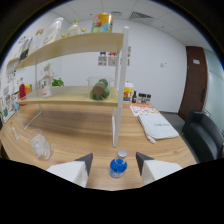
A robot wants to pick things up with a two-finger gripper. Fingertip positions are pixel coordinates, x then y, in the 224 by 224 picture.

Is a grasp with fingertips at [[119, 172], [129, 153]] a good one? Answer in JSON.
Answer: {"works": true}

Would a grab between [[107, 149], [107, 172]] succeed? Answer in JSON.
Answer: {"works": false, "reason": "slips"}

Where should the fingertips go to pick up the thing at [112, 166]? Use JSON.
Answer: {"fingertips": [[110, 157], [128, 165]]}

